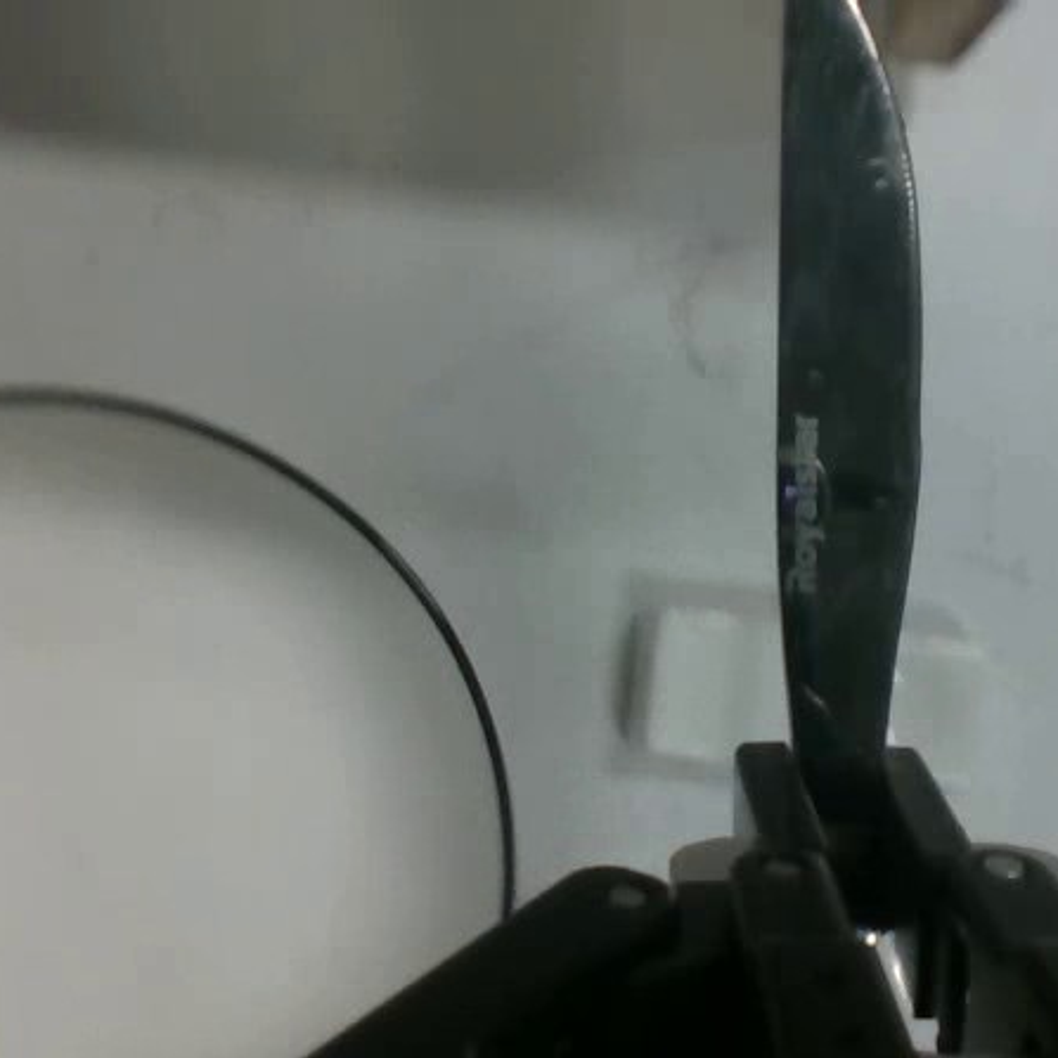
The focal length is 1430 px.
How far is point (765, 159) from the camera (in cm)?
30.8
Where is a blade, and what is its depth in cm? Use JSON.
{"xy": [846, 377], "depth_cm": 17.0}
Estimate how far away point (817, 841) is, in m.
0.149
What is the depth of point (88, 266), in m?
0.297
